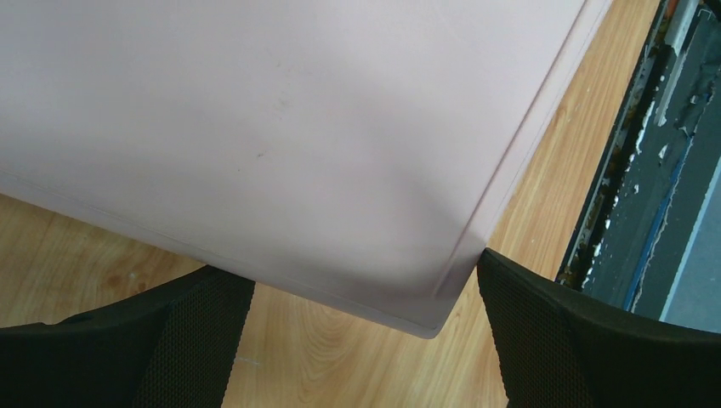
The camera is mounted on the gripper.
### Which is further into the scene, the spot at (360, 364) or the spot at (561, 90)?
The spot at (360, 364).

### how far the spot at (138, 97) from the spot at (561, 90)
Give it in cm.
Approximately 13.5 centimetres.

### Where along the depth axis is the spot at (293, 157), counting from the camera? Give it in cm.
Approximately 10.9 centimetres.

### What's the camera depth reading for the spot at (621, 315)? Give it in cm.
Approximately 8.1 centimetres.

